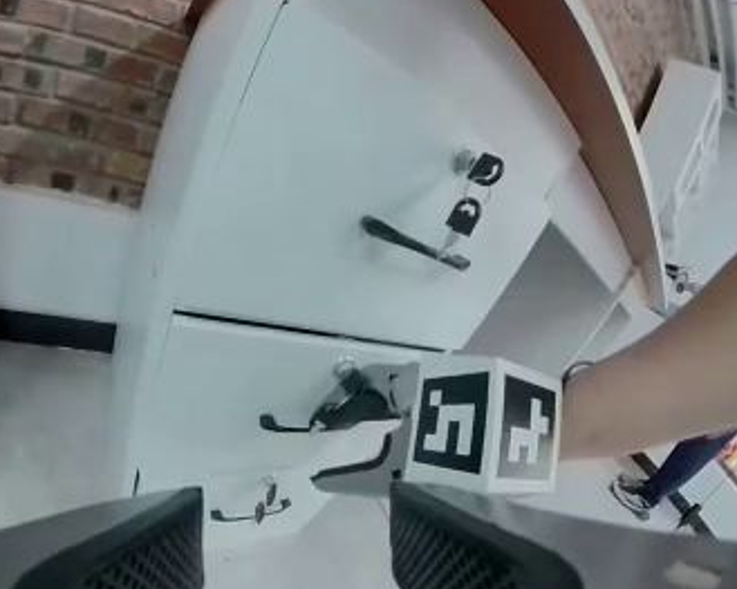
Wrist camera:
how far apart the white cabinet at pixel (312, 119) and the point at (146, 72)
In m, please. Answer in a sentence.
That's roughly 0.574 metres.
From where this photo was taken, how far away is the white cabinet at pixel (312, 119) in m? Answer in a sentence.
I'd estimate 0.171 metres.
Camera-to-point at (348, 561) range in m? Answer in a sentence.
Its depth is about 0.543 metres.
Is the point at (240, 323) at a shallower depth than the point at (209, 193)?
Nope.
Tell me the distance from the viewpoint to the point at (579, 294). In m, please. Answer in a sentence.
The depth is 0.751 metres.
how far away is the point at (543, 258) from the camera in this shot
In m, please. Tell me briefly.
About 0.798 metres.
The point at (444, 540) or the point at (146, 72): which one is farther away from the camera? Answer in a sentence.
The point at (146, 72) is further away.
